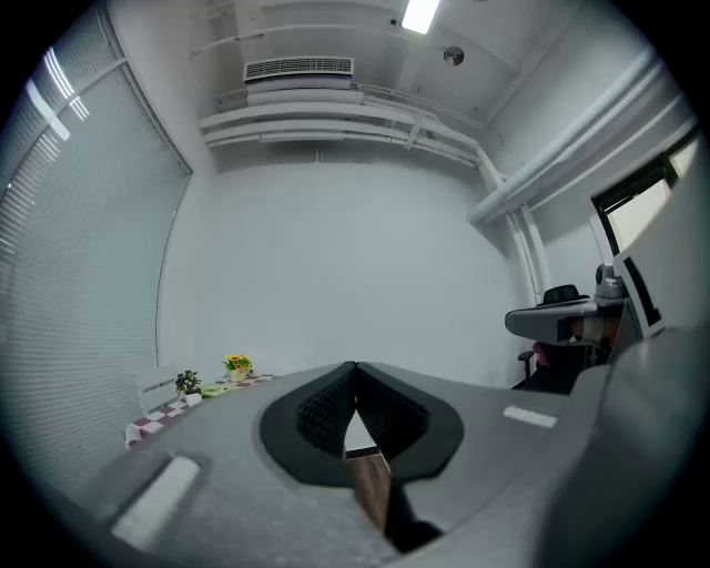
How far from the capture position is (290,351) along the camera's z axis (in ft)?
3.353

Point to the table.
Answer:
(168, 413)

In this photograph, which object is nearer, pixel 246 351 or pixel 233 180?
pixel 246 351

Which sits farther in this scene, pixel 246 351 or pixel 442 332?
pixel 442 332

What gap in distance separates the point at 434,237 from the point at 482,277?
0.646 metres

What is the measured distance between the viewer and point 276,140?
119.7 cm

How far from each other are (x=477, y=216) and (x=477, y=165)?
26.16 inches

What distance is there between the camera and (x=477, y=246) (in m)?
1.514

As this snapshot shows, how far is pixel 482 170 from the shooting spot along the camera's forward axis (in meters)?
1.392

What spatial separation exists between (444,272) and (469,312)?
43.7 cm

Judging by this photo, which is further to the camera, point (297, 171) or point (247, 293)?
point (297, 171)

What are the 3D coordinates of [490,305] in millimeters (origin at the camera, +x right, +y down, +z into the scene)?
(1335, 220, 1386)

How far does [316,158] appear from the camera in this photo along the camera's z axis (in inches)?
56.37

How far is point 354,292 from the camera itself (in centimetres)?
118.8

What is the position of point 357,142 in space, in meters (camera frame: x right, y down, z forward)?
(0.024, -1.618, 1.586)

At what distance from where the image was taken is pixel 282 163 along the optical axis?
4.444ft

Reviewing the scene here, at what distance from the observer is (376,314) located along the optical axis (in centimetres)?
117.8

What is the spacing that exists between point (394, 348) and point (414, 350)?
16.4 centimetres
